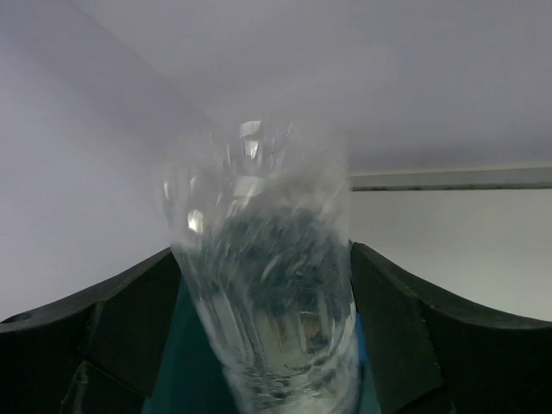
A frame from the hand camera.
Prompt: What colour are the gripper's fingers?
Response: black

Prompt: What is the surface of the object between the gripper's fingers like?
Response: ridged and shiny

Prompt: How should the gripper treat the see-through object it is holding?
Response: Hold it gently, since squeezing too hard could crush or damage it.

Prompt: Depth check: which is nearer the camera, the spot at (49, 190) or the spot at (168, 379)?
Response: The spot at (168, 379).

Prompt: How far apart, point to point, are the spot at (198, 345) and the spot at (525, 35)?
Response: 38.6 centimetres.

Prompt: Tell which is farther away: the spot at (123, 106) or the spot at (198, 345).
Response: The spot at (123, 106).

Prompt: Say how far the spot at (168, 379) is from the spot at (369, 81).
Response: 36.1 centimetres.

